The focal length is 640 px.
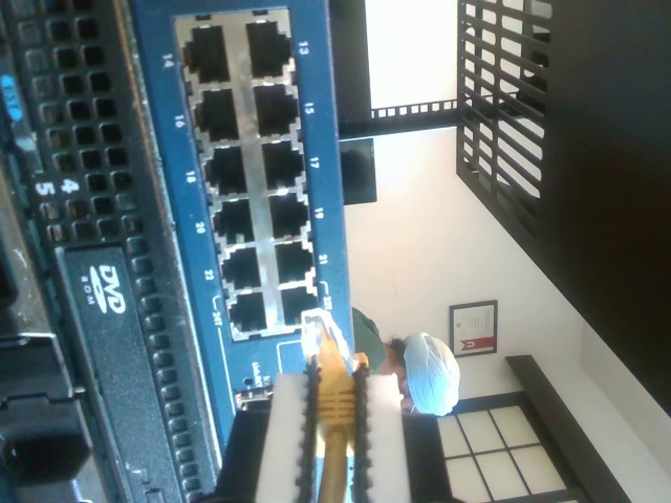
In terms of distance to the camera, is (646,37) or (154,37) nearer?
(154,37)

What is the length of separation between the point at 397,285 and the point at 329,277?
3.13 metres

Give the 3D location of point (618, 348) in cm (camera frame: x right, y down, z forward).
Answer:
(14.8, 5.4, 34.7)

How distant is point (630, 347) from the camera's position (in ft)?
1.10

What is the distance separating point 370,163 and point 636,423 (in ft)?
6.62

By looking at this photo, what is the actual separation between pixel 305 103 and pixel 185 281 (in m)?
0.06

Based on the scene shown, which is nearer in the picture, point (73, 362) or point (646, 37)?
point (73, 362)

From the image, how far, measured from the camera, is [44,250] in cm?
15.5

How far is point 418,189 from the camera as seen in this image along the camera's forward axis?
2959 mm

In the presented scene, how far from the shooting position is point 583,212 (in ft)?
1.20

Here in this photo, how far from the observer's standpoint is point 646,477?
10.754 ft

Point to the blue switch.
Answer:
(253, 169)

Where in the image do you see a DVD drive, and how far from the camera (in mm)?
[106,304], 161 mm

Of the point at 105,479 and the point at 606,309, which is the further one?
the point at 606,309

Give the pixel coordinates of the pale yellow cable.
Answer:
(333, 420)

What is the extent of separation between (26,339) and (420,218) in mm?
2931

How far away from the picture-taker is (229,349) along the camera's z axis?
18.5 centimetres

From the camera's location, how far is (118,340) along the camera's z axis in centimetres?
16.6

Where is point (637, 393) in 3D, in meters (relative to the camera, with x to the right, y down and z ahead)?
(1.526, 0.749, 3.333)

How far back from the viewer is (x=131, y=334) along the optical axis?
0.17 meters
